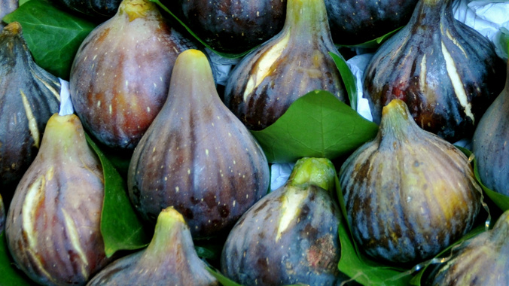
What distance is there between pixel [501, 257] and the dark bruised fig at pixel [196, 154]? Give it in meters. Return JSON. Answer: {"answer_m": 0.109}
How far into the scene is the dark bruised fig at pixel [196, 154], counting from the camera? Give it in meters. Return JSON. Answer: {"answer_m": 0.444}
camera to pixel [396, 204] distance pls
Give it in meters. Return JSON. Answer: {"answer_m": 0.434}
